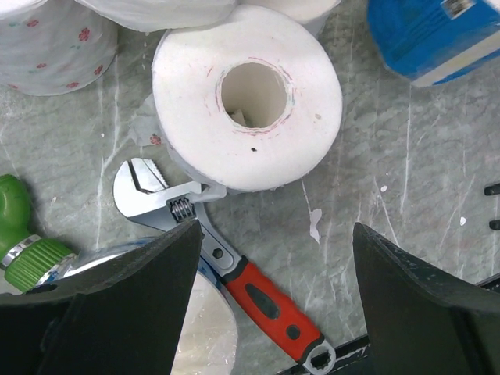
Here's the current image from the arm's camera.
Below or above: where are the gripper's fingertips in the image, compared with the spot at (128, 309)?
above
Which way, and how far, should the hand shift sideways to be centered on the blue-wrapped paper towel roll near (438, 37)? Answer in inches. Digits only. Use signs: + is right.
4.2
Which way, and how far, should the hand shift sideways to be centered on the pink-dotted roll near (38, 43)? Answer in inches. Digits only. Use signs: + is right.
-5.5
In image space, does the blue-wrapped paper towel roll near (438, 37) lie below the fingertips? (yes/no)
no
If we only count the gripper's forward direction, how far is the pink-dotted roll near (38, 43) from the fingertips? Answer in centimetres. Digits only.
10.6
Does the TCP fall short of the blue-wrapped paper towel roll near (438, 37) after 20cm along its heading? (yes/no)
no
